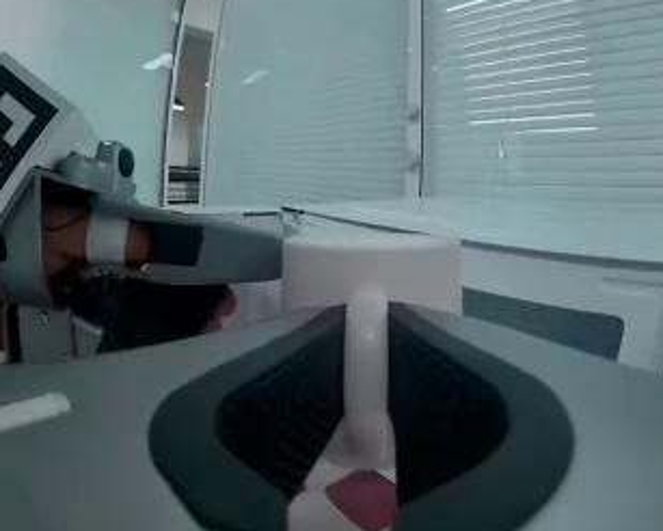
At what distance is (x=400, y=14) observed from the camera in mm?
566

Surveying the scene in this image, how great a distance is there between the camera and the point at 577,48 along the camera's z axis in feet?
1.153

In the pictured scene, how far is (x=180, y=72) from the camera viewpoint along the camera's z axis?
6.655 feet

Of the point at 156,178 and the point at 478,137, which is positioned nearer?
the point at 478,137

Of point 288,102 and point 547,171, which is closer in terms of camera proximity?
point 547,171

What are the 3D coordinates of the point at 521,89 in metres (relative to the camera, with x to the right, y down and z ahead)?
(0.331, -0.288, 0.443)

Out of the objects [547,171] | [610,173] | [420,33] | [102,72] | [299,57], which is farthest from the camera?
[102,72]

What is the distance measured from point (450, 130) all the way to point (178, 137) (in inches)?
89.17

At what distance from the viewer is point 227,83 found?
49.02 inches

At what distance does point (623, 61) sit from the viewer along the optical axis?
1.015ft

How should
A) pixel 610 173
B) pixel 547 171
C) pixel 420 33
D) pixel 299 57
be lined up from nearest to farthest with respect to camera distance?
pixel 610 173
pixel 547 171
pixel 420 33
pixel 299 57

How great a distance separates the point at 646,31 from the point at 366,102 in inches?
23.52

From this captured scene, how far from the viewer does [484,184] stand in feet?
1.777

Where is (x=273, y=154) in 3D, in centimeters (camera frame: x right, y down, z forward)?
(-20.0, -35.5, 102.9)

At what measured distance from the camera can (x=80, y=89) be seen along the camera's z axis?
1.714 metres

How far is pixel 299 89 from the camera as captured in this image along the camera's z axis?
871 millimetres

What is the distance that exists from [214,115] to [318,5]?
0.803 meters

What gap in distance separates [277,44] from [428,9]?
0.609 metres

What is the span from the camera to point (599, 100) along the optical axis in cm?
35.8

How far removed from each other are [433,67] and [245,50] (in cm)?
91.6

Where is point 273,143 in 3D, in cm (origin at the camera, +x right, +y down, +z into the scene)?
(-20.1, -39.0, 102.1)

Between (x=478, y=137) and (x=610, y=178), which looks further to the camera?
(x=478, y=137)

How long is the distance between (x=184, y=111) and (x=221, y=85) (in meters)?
1.094
